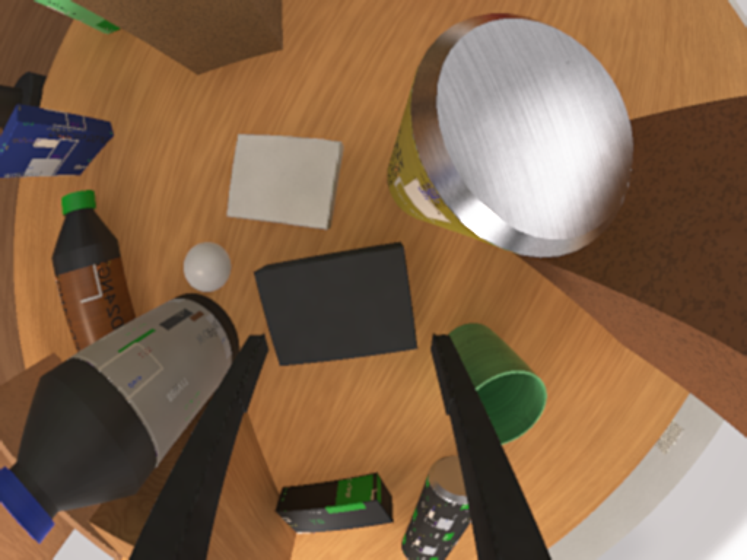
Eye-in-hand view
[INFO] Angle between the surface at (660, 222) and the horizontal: 90°
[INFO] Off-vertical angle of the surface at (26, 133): 0°
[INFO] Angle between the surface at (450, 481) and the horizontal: 90°
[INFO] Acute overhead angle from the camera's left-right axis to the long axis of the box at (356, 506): 20°
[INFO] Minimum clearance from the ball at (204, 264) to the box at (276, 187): 2 cm
